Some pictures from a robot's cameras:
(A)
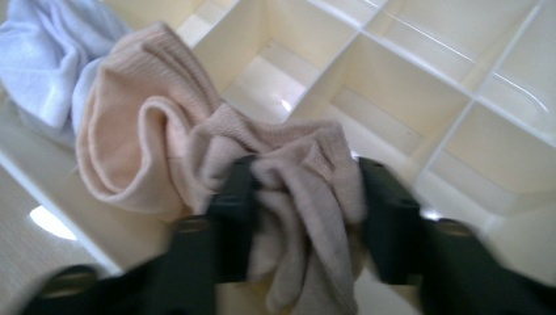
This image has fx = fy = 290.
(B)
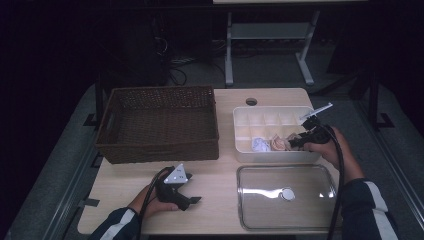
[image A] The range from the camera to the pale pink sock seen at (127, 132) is 10.3 centimeters.
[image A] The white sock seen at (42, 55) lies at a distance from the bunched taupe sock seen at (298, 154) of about 10.9 centimeters.
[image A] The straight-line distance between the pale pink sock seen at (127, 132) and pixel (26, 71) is 5.3 centimeters.
